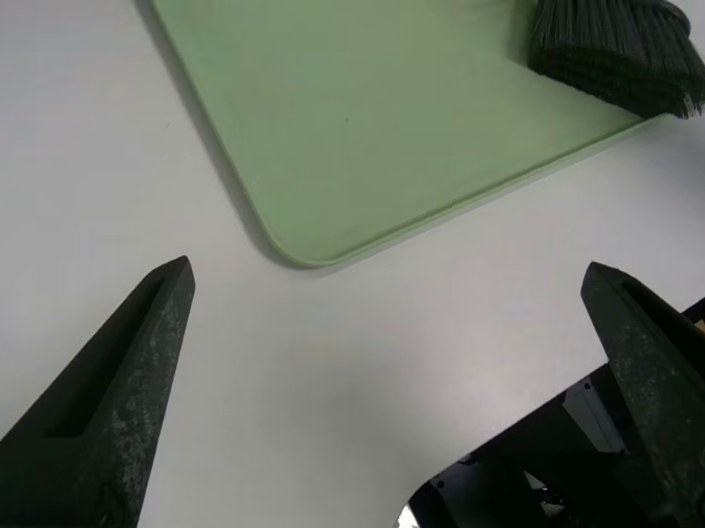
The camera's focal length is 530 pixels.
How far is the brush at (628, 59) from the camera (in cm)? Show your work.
Actual size ≈ 12.3 cm
Edge pixels: (528, 59), (701, 59)
Apparent size = 701 − 528 = 173 px
Distance = focal length × actual size / apparent size = 530 × 12.3 / 173 = 37.7 cm
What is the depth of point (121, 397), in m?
0.082
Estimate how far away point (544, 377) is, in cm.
35.2
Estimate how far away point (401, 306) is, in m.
0.333
